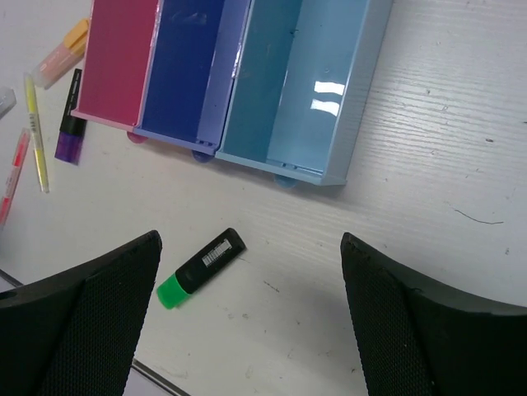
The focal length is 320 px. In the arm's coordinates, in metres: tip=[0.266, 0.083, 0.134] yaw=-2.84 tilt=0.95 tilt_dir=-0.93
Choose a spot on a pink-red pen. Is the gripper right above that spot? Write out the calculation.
Pink-red pen: pixel (22, 144)
Where the gripper would land: (319, 222)
Gap right in the picture ≈ -0.402 m
Gap up in the picture ≈ 0.086 m
Picture right, in the arm's axes = (cos(yaw), sin(yaw)) = (cos(-2.84), sin(-2.84)) = (-0.955, -0.297)
Picture up, in the arm's axes = (-sin(yaw), cos(yaw)) = (0.297, -0.955)
Move = gap right * picture right + gap up * picture up = -0.402 * (-0.955, -0.297) + 0.086 * (0.297, -0.955) = (0.409, 0.037) m
New position = tip + move = (0.266, 0.083) + (0.409, 0.037) = (0.675, 0.120) m
Length of the move = sqrt(0.409^2 + 0.037^2) = 0.411 m
Lined up (within 0.02 m)? 0.411 >= 0.02, so no
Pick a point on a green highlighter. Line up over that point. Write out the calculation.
Green highlighter: pixel (226, 247)
Where the gripper would land: (319, 222)
Gap right in the picture ≈ -0.081 m
Gap up in the picture ≈ -0.025 m
Picture right, in the arm's axes = (cos(yaw), sin(yaw)) = (cos(-2.84), sin(-2.84)) = (-0.955, -0.297)
Picture up, in the arm's axes = (-sin(yaw), cos(yaw)) = (0.297, -0.955)
Move = gap right * picture right + gap up * picture up = -0.081 * (-0.955, -0.297) + (-0.025) * (0.297, -0.955) = (0.070, 0.048) m
New position = tip + move = (0.266, 0.083) + (0.070, 0.048) = (0.336, 0.131) m
Length of the move = sqrt(0.070^2 + 0.048^2) = 0.085 m
Lined up before the move (within 0.02 m)? 0.085 >= 0.02, so no
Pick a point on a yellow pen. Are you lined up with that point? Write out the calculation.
Yellow pen: pixel (28, 82)
Where the gripper would land: (319, 222)
Gap right in the picture ≈ -0.383 m
Gap up in the picture ≈ 0.164 m
Picture right, in the arm's axes = (cos(yaw), sin(yaw)) = (cos(-2.84), sin(-2.84)) = (-0.955, -0.297)
Picture up, in the arm's axes = (-sin(yaw), cos(yaw)) = (0.297, -0.955)
Move = gap right * picture right + gap up * picture up = -0.383 * (-0.955, -0.297) + 0.164 * (0.297, -0.955) = (0.414, -0.043) m
New position = tip + move = (0.266, 0.083) + (0.414, -0.043) = (0.680, 0.040) m
Length of the move = sqrt(0.414^2 + (-0.043)^2) = 0.416 m
Lined up (within 0.02 m)? 0.416 >= 0.02, so no
